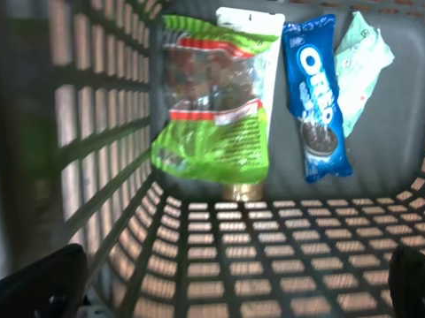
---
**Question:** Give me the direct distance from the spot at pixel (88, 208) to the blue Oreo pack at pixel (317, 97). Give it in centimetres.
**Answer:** 25.4 cm

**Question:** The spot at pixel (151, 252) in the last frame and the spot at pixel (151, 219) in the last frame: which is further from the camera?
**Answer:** the spot at pixel (151, 219) in the last frame

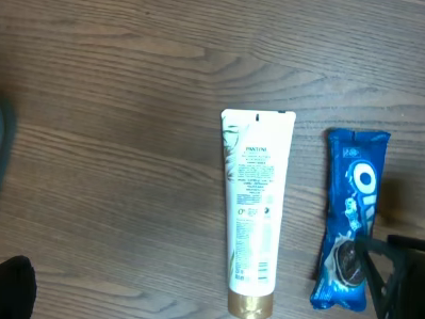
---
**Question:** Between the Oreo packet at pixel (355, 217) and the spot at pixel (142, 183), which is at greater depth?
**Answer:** the spot at pixel (142, 183)

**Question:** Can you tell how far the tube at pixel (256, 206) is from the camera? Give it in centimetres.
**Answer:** 35.2 cm

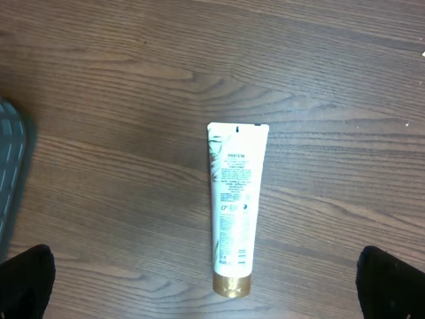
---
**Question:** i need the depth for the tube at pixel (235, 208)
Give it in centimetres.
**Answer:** 35.2 cm

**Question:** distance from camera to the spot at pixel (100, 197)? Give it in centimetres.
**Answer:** 39.4 cm

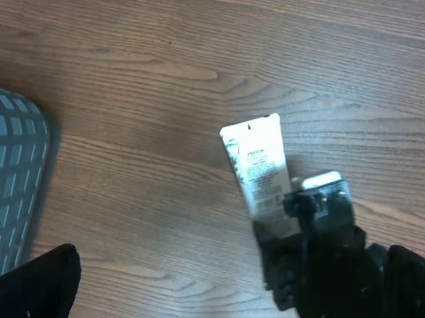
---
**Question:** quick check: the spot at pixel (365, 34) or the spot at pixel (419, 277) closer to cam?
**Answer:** the spot at pixel (419, 277)

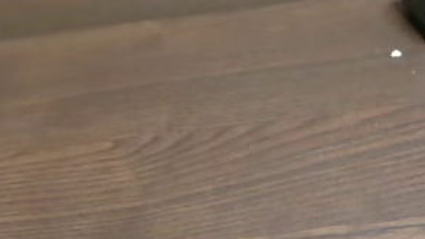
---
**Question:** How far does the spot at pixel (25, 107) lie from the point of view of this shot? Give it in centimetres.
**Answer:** 47.5 cm

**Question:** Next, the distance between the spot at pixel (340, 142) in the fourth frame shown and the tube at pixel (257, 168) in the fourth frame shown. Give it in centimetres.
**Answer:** 11.3 cm

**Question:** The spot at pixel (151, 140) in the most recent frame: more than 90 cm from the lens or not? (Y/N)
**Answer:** N

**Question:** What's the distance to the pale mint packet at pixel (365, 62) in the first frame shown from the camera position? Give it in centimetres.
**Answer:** 31.2 cm

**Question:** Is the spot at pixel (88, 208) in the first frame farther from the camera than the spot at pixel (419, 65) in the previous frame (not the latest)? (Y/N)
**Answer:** N

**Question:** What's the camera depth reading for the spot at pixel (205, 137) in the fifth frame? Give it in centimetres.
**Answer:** 39.9 cm

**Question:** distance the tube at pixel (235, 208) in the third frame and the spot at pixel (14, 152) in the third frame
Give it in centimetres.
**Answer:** 28.1 cm

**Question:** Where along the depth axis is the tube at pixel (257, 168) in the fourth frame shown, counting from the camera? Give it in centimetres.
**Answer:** 37.0 cm

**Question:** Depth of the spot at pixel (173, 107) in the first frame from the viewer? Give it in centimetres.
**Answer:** 30.6 cm

